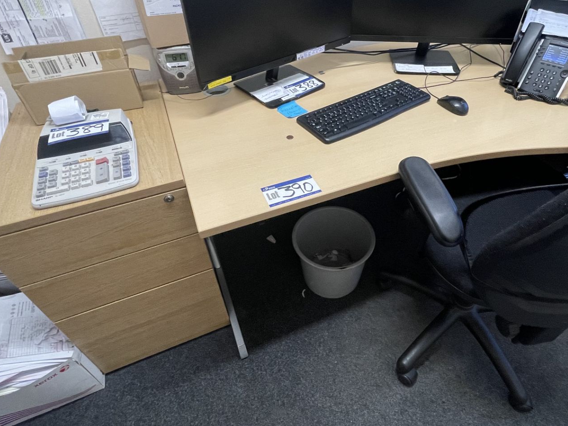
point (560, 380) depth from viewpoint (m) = 1.36
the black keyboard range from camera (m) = 1.23
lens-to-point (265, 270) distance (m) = 1.66
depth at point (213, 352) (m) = 1.41
